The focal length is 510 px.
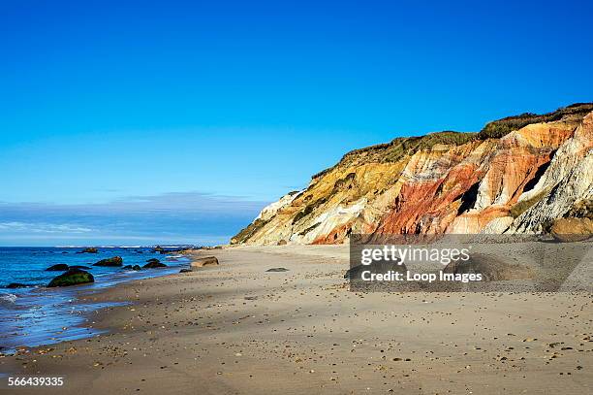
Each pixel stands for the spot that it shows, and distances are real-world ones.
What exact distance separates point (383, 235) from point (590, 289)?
46.0 meters

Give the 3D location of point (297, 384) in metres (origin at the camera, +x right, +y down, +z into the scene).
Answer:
(0.02, 2.64, 7.26)

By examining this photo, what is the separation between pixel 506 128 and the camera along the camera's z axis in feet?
201

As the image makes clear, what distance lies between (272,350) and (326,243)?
186 feet

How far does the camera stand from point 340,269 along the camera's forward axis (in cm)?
2756

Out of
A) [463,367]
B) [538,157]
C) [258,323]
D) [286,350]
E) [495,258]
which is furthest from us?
[538,157]

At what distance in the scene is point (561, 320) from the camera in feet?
34.7

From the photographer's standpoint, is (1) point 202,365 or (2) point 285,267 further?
(2) point 285,267

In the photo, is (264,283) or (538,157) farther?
(538,157)

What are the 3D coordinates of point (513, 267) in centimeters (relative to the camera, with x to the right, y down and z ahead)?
(713, 230, 1694)

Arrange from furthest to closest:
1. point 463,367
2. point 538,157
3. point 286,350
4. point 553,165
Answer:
point 538,157
point 553,165
point 286,350
point 463,367

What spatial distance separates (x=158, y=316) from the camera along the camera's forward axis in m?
14.6

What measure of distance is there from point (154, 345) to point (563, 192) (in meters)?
29.7

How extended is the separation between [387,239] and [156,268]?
84.0 ft

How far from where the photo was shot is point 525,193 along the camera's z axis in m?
40.0

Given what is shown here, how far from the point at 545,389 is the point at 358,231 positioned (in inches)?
2296

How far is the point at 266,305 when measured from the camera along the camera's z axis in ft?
50.8

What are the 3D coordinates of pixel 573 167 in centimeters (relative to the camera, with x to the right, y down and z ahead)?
(2019, -219, 3753)

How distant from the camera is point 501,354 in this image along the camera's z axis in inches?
327

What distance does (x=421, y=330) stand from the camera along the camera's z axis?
1042 cm

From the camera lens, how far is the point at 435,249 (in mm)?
24859

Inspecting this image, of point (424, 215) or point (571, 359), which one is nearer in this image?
point (571, 359)

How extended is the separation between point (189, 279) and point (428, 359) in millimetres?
21870
